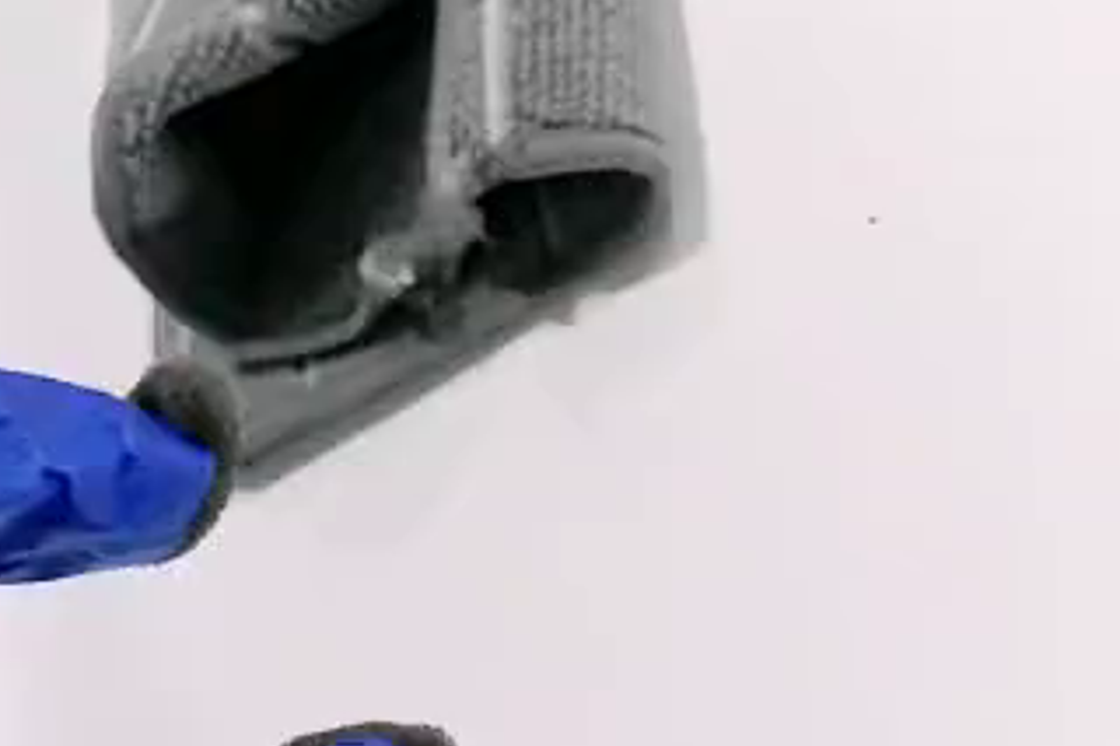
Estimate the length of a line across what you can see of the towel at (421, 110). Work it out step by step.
Physical span ≈ 8.5 cm
Edge pixels: (99, 110), (680, 110)
Span in pixels = 680 - 99 = 581 px
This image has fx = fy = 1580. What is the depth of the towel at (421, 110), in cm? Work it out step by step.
Distance from the camera = focal length × physical span / span in pixels = 1580 × 8.5 / 581 = 23.1 cm
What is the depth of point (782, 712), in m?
0.195
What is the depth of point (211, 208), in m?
0.248
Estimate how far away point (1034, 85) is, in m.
0.186
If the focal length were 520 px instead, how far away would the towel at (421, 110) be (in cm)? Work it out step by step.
Distance from the camera = focal length × physical span / span in pixels = 520 × 8.5 / 581 = 7.6 cm
